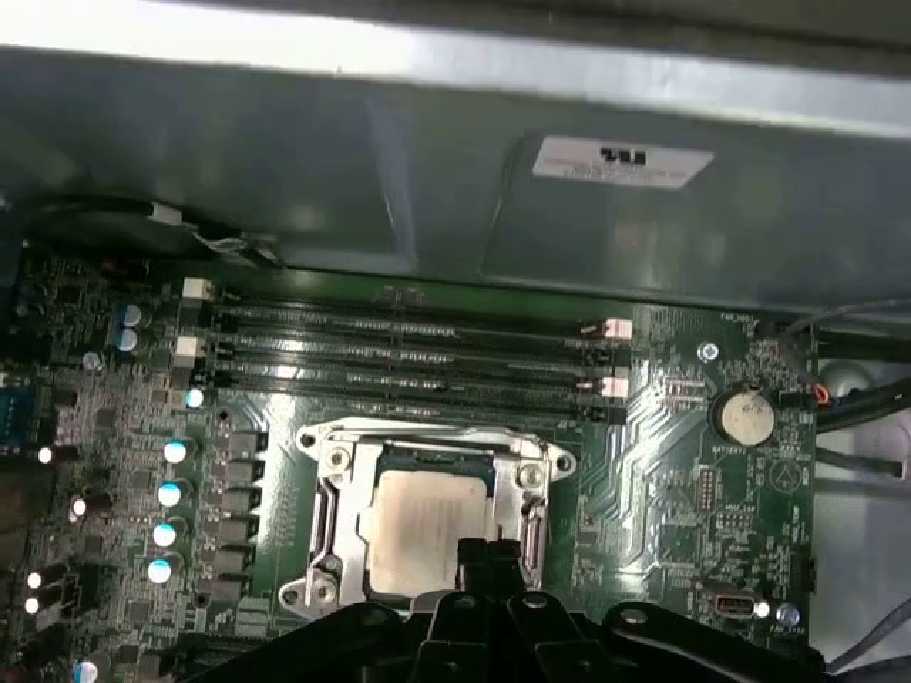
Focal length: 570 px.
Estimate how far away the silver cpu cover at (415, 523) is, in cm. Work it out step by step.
Physical size ≈ 8.3 cm
Endpoints: (313, 516), (546, 532)
Size in pixels = √((546 − 313)² + (532 − 516)²) = 234 px
Distance = focal length × physical size / size in pixels = 570 × 8.3 / 234 = 20.2 cm
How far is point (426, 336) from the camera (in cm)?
20.9
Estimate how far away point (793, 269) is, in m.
0.162
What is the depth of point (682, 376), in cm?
21.3
